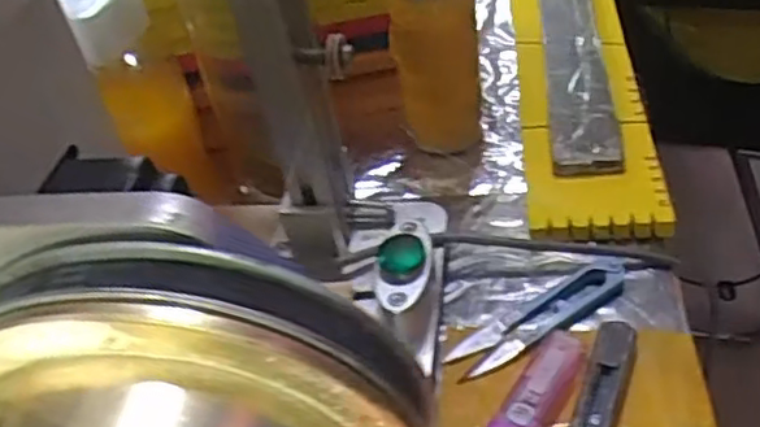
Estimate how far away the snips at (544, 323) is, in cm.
40.1
